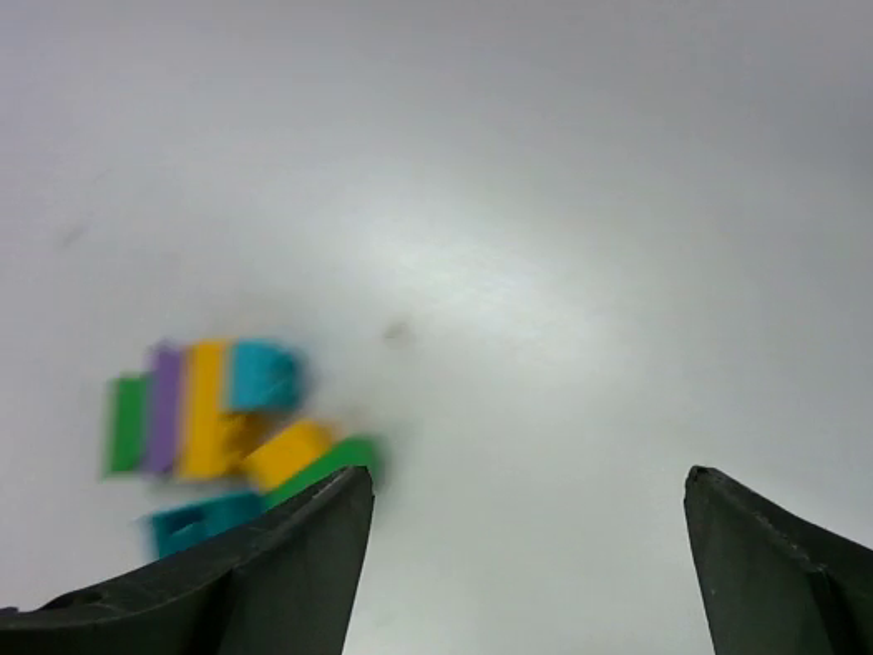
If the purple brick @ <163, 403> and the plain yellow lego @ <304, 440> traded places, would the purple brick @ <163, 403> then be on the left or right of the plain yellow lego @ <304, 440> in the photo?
right

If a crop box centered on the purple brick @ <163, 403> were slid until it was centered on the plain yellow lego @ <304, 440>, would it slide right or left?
right

